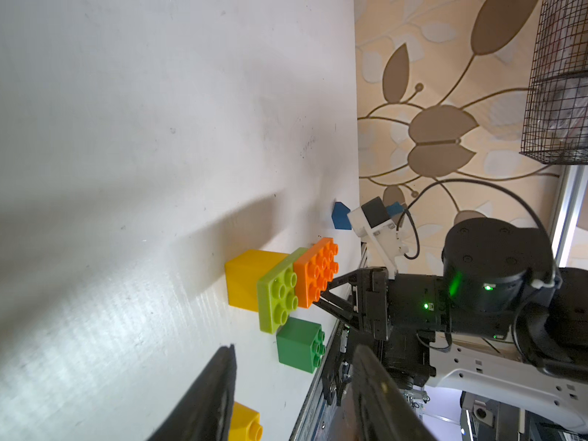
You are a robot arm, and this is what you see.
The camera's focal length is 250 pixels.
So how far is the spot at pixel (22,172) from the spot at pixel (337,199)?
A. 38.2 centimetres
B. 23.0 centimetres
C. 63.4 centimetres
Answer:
A
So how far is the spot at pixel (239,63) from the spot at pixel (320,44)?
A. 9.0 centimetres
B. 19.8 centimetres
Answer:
B
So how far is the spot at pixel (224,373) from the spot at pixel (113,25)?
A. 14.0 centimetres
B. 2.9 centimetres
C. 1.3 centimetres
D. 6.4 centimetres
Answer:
A
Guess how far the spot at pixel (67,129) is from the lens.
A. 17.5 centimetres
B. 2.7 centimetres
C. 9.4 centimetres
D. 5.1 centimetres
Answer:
C
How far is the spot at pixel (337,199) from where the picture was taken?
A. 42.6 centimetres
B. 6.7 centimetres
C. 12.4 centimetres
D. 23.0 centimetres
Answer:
A
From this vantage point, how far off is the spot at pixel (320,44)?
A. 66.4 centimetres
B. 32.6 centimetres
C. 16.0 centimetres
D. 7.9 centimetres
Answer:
B
